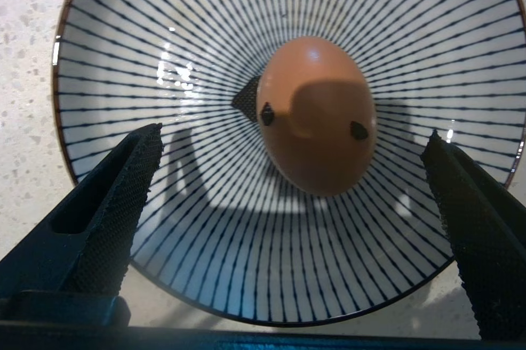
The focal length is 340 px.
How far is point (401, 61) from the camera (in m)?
0.148
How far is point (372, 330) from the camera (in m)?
0.177
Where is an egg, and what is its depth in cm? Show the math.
Location: (315, 100)
Opposite edges: (294, 38), (339, 193)
Apparent size = √((339 − 294)² + (193 − 38)²) = 161 px
Physical size ≈ 5.8 cm
Depth = focal length × physical size ÷ apparent size = 340 × 5.8 ÷ 161 = 12.2 cm
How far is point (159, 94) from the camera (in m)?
0.146
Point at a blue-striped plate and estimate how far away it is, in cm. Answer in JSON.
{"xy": [277, 255], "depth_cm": 15.5}
